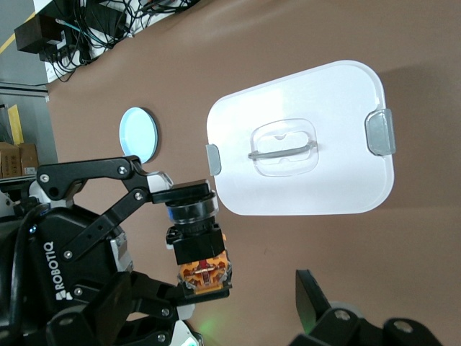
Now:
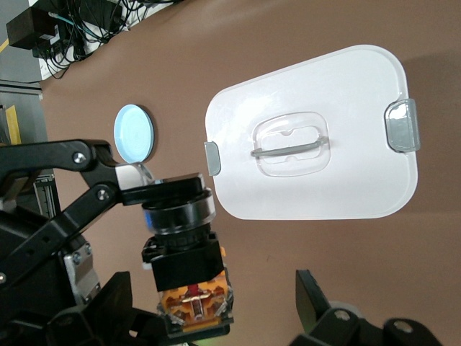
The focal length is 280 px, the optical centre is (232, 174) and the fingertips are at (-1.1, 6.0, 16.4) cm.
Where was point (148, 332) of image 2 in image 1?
[169, 296]
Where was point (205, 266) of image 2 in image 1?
[211, 247]
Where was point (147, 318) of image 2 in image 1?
[167, 287]
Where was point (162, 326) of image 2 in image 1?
[180, 290]
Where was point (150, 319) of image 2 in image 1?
[170, 288]
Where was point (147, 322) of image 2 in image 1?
[168, 290]
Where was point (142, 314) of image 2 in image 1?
[164, 285]
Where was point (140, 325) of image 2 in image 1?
[163, 291]
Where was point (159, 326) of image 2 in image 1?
[178, 291]
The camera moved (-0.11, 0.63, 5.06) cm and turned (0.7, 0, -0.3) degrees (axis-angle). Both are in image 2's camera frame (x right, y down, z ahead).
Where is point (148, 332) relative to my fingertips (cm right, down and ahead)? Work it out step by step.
Match in image 1: (169, 296)
Lens distortion: small
Without the rotation = (169, 296) rotated by (-0.7, 0, 0.3) degrees = (168, 300)
Parallax in y = 300 − 332 = -32 px
Pixels from centre = 300 − 174 = 126 px
Depth = (focal length × move down − pixels from centre × move ahead) / parallax = (280 × 0.63 − 126 × 5.06) / (-32) = (176.4 − 637.56) / (-32) = -461.16 / (-32) = 14.4 cm
Right of the camera ≈ -4.4 cm
Down from the camera ≈ 8.3 cm
From the fingertips = (right, down, depth) − fingertips = (-4.4, 8.3, 14.4) − (-1.1, 6.0, 16.4) = (-3.3, 2.3, -2.0) cm
Is that point where the fingertips would close? no
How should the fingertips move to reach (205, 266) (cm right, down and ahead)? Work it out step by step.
Match in image 1: (211, 247)
Lens distortion: small, but the shift is too small to rely on once the turn is undone
Depth ≈ 12.7 cm
Right of the camera = (x − centre x) × depth / focal length = (205 − 232) × 12.7 / 280 = -1.2 cm
Down from the camera = (y − centre y) × depth / focal length = (266 − 174) × 12.7 / 280 = 4.2 cm
From the fingertips = (right, down, depth) − fingertips = (-1.2, 4.2, 12.7) − (-1.1, 6.0, 16.4) = (-0.1, -1.8, -3.7) cm
Is that point where the fingertips would close? no
